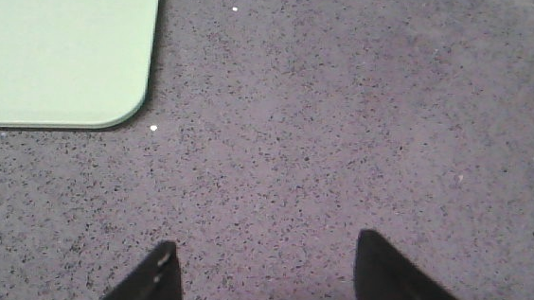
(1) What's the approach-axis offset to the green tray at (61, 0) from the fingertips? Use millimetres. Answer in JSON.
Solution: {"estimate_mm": 333}
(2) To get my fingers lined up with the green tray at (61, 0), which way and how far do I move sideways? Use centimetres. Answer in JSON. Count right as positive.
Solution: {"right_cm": -18.4}
